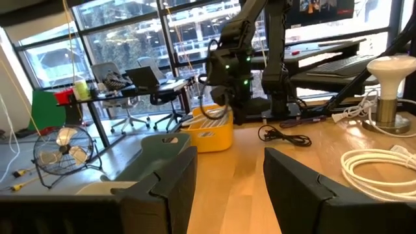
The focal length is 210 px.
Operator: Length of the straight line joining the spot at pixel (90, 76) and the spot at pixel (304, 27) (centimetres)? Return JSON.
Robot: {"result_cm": 385.2}
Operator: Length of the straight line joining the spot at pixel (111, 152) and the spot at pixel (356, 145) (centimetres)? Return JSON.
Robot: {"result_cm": 286.1}
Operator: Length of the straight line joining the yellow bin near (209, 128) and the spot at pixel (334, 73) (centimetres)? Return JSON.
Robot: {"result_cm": 59.8}
